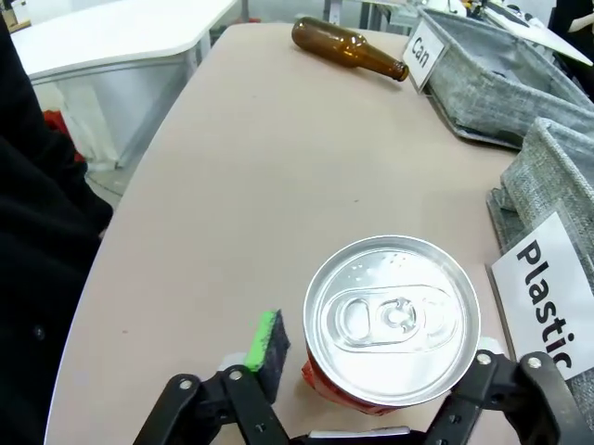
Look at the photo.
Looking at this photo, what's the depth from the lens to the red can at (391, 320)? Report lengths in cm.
Close to 9.8 cm.
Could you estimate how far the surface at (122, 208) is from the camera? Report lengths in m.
Around 0.268 m.
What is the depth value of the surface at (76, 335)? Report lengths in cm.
Its depth is about 19.5 cm.
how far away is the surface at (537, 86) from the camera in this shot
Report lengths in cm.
The depth is 42.4 cm.
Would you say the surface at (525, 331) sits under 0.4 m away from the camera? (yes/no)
yes
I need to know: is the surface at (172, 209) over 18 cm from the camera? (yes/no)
yes
